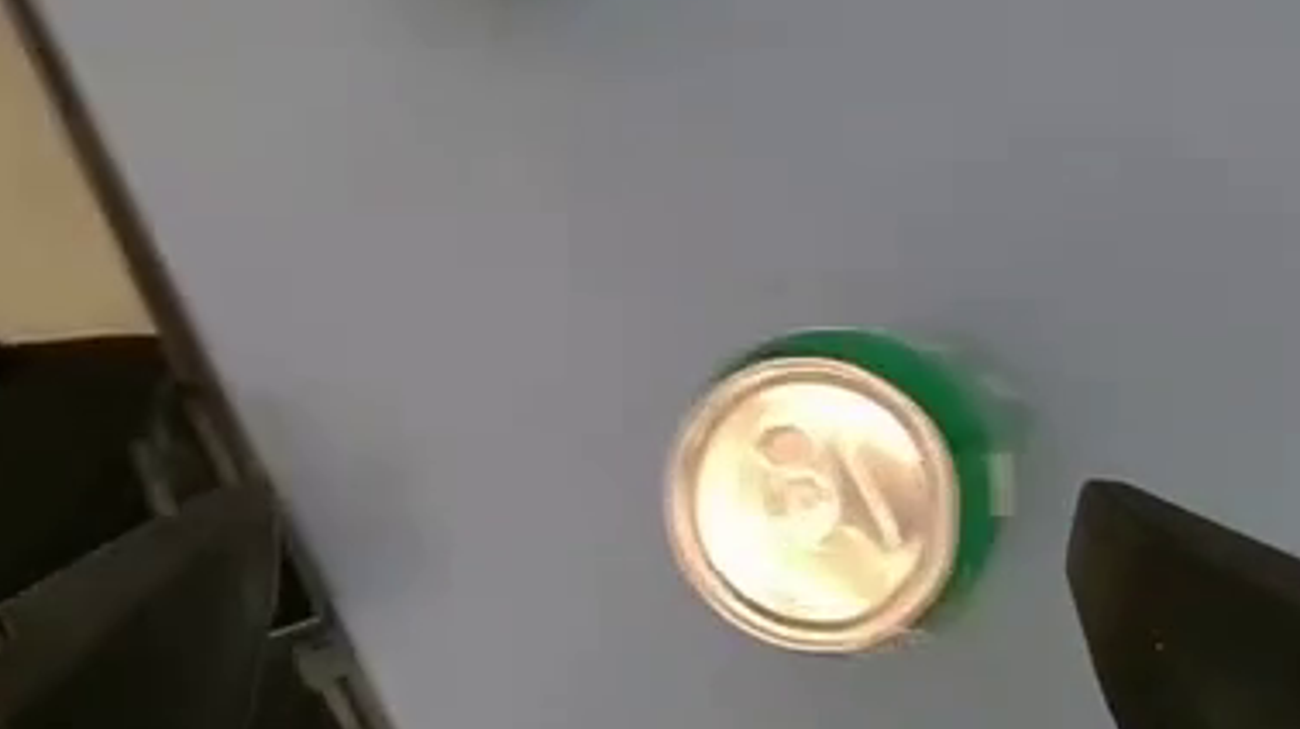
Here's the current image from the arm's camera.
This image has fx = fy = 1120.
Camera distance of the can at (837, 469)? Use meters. 0.19m or so.
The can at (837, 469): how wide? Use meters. Probably around 0.06m.
